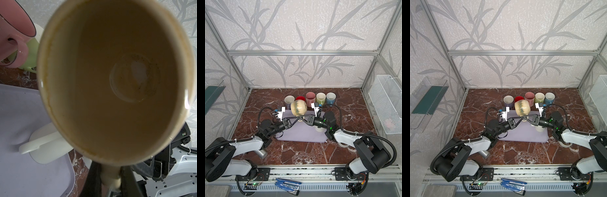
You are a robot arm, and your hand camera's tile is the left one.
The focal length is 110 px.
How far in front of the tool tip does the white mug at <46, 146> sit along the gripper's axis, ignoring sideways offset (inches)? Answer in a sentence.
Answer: The axial distance from the jaws to the white mug at <46, 146> is 4 in.
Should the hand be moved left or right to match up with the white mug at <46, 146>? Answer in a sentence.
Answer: In this image, the white mug at <46, 146> sits on the gripper's left.
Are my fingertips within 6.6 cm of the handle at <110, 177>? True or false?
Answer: true
